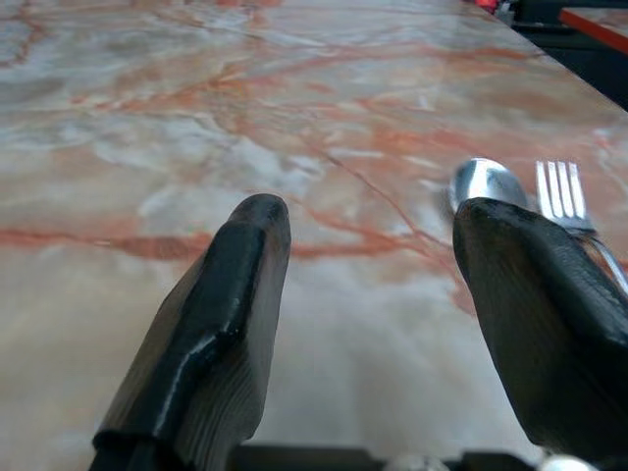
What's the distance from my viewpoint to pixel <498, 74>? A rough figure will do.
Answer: 36 cm
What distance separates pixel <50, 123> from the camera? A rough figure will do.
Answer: 25 cm
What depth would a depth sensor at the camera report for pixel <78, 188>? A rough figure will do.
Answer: 20 cm
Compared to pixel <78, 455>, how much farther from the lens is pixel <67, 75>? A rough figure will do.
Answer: 22 cm
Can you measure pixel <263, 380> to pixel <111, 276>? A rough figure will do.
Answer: 11 cm
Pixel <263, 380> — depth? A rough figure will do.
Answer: 7 cm
